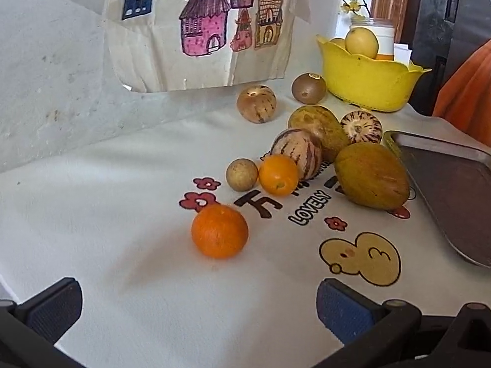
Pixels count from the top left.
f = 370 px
<question>If objects were handed over in order from the top of the image to the bottom, which of the small orange at (x=219, y=229) or the striped melon would be handed over first?</question>
<answer>the striped melon</answer>
<question>Which way would you flick the small orange at (x=219, y=229), right or left from the camera's view, to shrink its gap to the striped melon?</question>
<answer>right</answer>
<question>Want the yellow bowl at (x=370, y=84) closer to the image centre? Push it from which side, left or right?</question>
<answer>right</answer>
